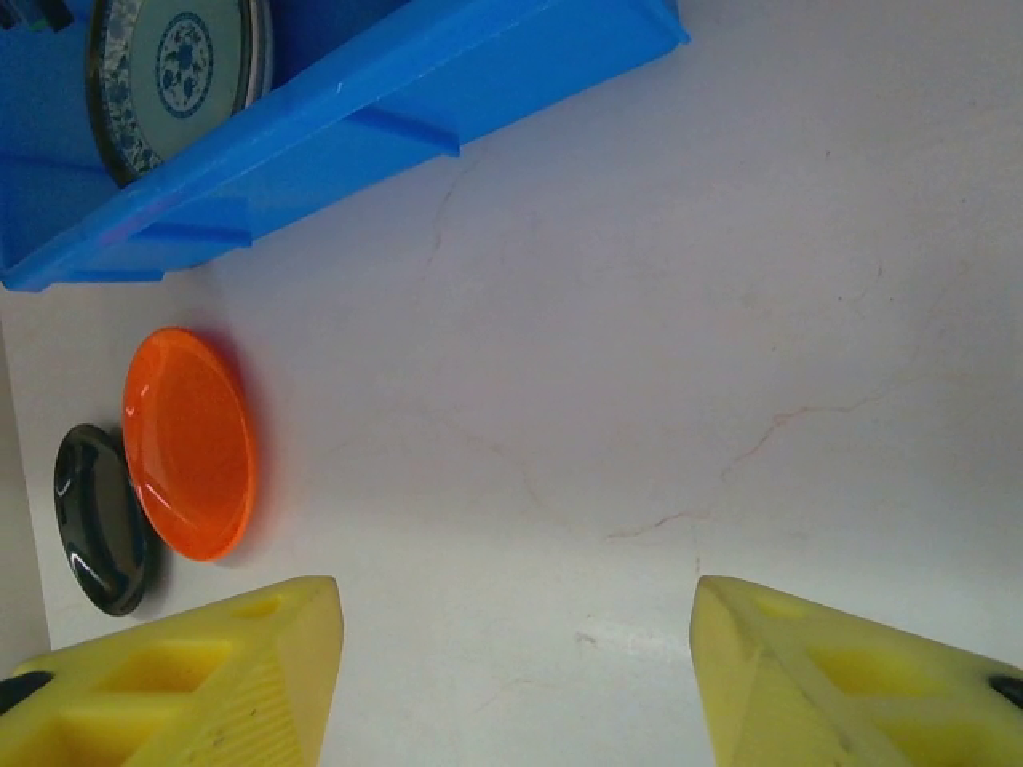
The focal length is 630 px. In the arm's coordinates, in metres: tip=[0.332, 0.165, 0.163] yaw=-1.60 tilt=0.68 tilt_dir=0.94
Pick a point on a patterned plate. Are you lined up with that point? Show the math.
Patterned plate: at (178, 72)
Going straight down, the gripper lands at: (752, 445)
Gap right in the image ≈ -0.303 m
Gap up in the image ≈ 0.176 m
Image right, in the arm's axes = (cos(yaw), sin(yaw)) = (cos(-1.60), sin(-1.60)) = (-0.029, -1.000)
Image up, in the arm's axes = (-sin(yaw), cos(yaw)) = (1.000, -0.029)
Move = gap right · image right + gap up · image up = -0.303 · (-0.029, -1.000) + 0.176 · (1.000, -0.029) = (0.185, 0.298) m
Target = tip + move = (0.332, 0.165) + (0.185, 0.298) = (0.517, 0.463) m
Distance to move = √(0.185² + 0.298²) = 0.351 m
Lined up (within 0.02 m)? 0.351 ≥ 0.02, so no
